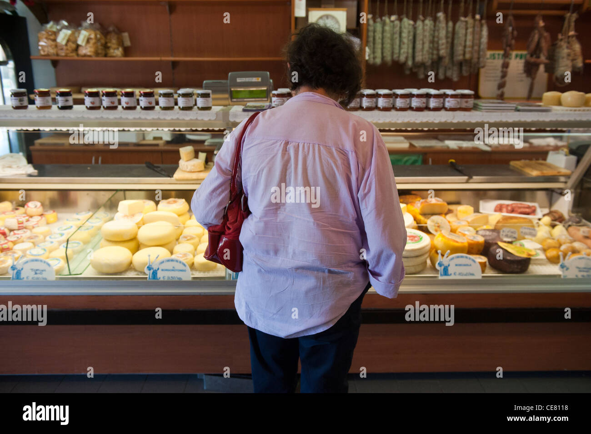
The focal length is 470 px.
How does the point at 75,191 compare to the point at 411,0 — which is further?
the point at 411,0

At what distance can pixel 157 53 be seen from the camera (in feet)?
19.4

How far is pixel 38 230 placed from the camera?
2.73 m

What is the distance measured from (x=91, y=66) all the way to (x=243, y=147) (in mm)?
5226

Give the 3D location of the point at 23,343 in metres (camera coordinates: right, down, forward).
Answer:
(-1.49, 0.69, 2.56)

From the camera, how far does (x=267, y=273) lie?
1.70 m

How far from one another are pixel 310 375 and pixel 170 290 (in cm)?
98

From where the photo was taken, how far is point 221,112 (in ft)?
7.64

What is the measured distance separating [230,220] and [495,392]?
1.93 meters

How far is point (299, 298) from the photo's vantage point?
1663 millimetres

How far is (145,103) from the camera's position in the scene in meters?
2.34

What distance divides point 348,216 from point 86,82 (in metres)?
5.51

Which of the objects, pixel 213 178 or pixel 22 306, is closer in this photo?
pixel 213 178

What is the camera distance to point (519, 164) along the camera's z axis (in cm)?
304

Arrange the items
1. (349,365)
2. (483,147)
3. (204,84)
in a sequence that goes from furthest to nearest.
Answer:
(204,84) > (483,147) > (349,365)

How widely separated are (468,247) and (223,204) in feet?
4.83

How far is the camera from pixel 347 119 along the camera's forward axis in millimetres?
1543

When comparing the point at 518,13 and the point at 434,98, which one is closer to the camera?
the point at 434,98

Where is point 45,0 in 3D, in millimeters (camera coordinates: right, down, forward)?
(-2964, -2568, 5543)

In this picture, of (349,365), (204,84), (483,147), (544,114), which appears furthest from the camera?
(204,84)

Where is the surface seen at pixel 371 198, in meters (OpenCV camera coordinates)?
(0.25, -0.06, 1.53)

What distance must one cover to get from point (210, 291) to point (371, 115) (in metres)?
1.23

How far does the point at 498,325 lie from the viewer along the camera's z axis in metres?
2.57
